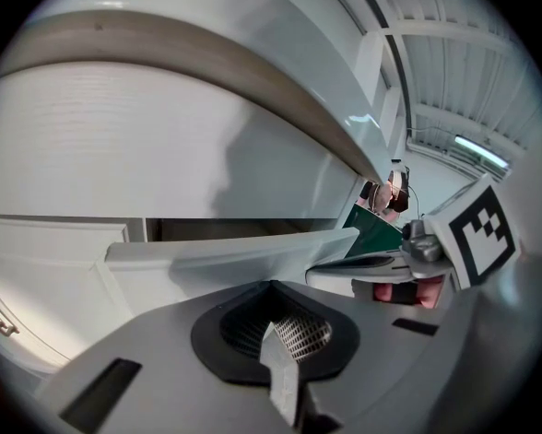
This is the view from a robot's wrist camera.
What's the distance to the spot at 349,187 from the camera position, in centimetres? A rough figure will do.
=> 22 centimetres or so.
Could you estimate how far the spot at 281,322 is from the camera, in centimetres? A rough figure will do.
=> 9 centimetres.
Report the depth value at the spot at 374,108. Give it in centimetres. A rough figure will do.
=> 117 centimetres or so.
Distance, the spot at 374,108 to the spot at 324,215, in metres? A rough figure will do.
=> It comes to 1.98 metres.
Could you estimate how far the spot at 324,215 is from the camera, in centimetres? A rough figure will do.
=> 21 centimetres, roughly.
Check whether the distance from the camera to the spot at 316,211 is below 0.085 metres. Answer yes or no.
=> no
